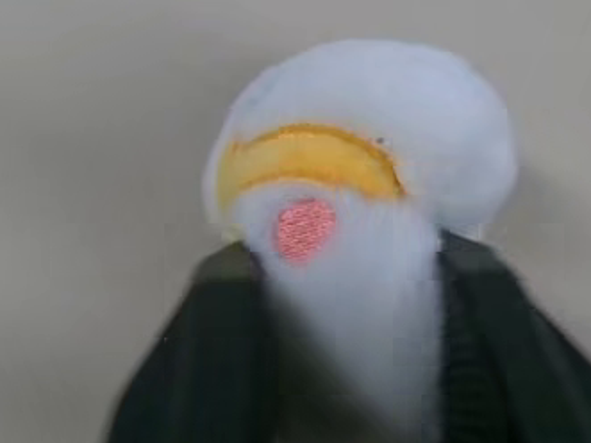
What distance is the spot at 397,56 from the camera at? 0.100 m
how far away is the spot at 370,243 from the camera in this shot 0.080 m
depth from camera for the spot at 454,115 0.097 m
